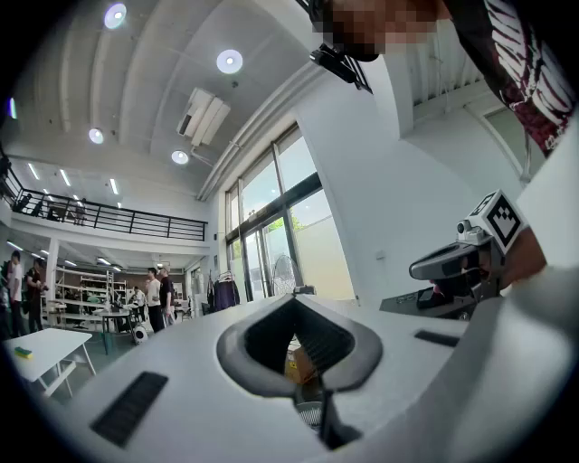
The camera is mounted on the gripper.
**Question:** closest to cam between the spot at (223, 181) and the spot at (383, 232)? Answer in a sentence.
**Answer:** The spot at (383, 232) is closest.

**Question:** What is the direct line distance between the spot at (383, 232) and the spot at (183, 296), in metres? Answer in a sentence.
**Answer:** The distance is about 7.26 m.

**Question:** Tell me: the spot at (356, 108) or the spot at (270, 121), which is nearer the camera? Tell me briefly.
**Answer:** the spot at (356, 108)

